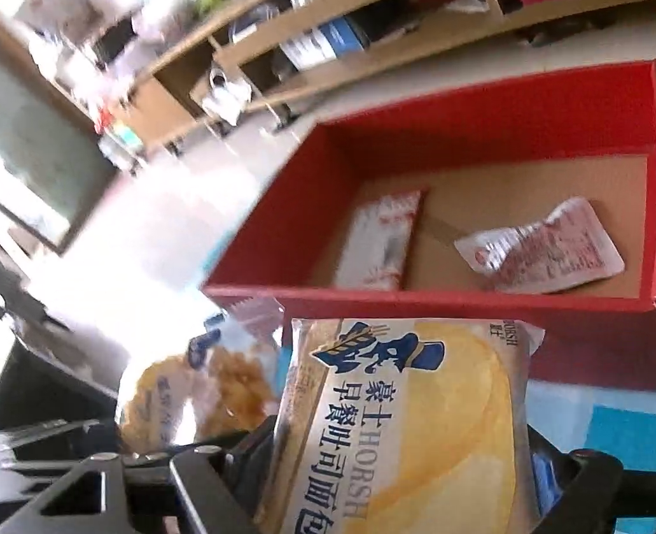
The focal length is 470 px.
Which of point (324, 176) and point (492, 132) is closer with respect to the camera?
point (492, 132)

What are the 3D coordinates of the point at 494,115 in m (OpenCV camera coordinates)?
(0.113, -0.109, 0.308)

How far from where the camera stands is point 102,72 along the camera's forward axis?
1682mm

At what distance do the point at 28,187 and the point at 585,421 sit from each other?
118.18 inches

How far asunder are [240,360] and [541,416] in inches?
5.56

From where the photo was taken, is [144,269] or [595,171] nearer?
[595,171]

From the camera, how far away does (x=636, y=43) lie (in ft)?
2.225

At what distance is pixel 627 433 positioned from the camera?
169 mm

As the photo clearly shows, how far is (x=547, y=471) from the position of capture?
0.088 m

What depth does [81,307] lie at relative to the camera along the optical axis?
1.716 metres

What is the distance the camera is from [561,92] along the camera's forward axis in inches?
10.40

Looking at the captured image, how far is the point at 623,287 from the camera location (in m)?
0.210

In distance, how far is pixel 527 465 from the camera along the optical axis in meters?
0.096

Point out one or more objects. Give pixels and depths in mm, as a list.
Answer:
- waffle pack [199, 390]: 193 mm
- flat packet [383, 240]: 334 mm
- box [600, 345]: 164 mm

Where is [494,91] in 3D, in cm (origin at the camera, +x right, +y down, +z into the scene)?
(10.9, -12.3, 29.6)

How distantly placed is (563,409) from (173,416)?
17.9cm

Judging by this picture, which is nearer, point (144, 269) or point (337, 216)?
point (337, 216)

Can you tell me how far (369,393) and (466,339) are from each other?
0.098 feet
